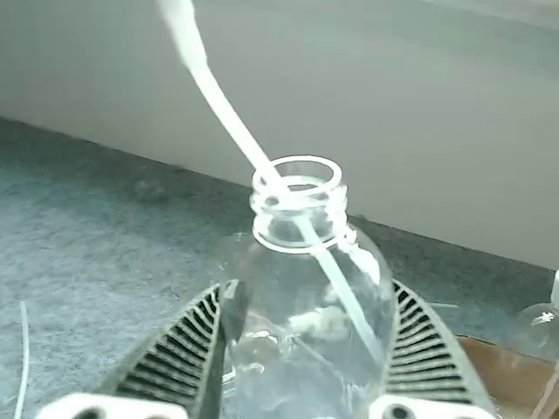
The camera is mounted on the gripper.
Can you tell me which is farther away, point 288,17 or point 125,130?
point 125,130

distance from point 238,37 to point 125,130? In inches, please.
8.3 inches

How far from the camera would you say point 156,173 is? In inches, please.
20.2 inches

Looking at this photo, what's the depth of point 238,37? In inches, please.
17.5 inches

